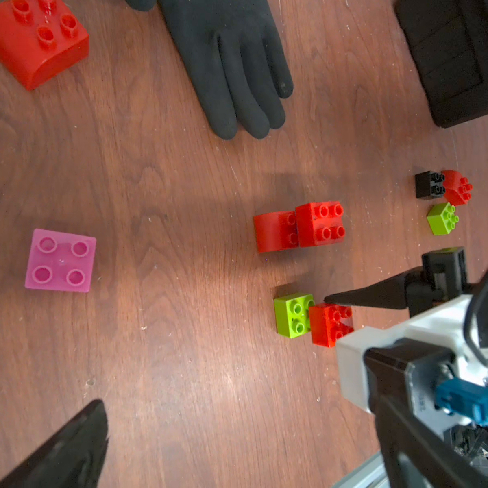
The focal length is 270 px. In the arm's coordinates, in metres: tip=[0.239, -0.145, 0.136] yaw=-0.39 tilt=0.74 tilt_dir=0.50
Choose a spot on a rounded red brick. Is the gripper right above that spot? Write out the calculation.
Rounded red brick: at (35, 40)
Where the gripper would land: (160, 334)
Offset right in the picture ≈ -0.079 m
Offset up in the picture ≈ 0.170 m
Picture right, in the arm's axes = (cos(yaw), sin(yaw)) = (cos(-0.39), sin(-0.39)) = (0.925, -0.380)
Picture up, in the arm's axes = (-sin(yaw), cos(yaw)) = (0.380, 0.925)
Move = offset right × picture right + offset up × picture up = -0.079 × (0.925, -0.380) + 0.170 × (0.380, 0.925) = (-0.008, 0.187) m
New position = tip + move = (0.239, -0.145) + (-0.008, 0.187) = (0.231, 0.042) m
Length of the move = √((-0.008)² + 0.187²) = 0.187 m
Lined up (within 0.02 m)? 0.187 ≥ 0.02, so no
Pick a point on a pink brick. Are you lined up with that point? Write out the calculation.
Pink brick: at (60, 261)
Where the gripper would land: (160, 334)
Offset right in the picture ≈ -0.063 m
Offset up in the picture ≈ 0.050 m
Picture right, in the arm's axes = (cos(yaw), sin(yaw)) = (cos(-0.39), sin(-0.39)) = (0.925, -0.380)
Picture up, in the arm's axes = (-sin(yaw), cos(yaw)) = (0.380, 0.925)
Move = offset right × picture right + offset up × picture up = -0.063 × (0.925, -0.380) + 0.050 × (0.380, 0.925) = (-0.039, 0.070) m
New position = tip + move = (0.239, -0.145) + (-0.039, 0.070) = (0.200, -0.075) m
Length of the move = √((-0.039)² + 0.070²) = 0.080 m
Lined up (within 0.02 m)? 0.080 ≥ 0.02, so no
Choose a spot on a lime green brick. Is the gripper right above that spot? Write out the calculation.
Lime green brick: at (443, 218)
Where the gripper would land: (160, 334)
Offset right in the picture ≈ 0.387 m
Offset up in the picture ≈ 0.114 m
Picture right, in the arm's axes = (cos(yaw), sin(yaw)) = (cos(-0.39), sin(-0.39)) = (0.925, -0.380)
Picture up, in the arm's axes = (-sin(yaw), cos(yaw)) = (0.380, 0.925)
Move = offset right × picture right + offset up × picture up = 0.387 × (0.925, -0.380) + 0.114 × (0.380, 0.925) = (0.401, -0.042) m
New position = tip + move = (0.239, -0.145) + (0.401, -0.042) = (0.640, -0.187) m
Length of the move = √(0.401² + (-0.042)²) = 0.403 m
Lined up (within 0.02 m)? 0.403 ≥ 0.02, so no
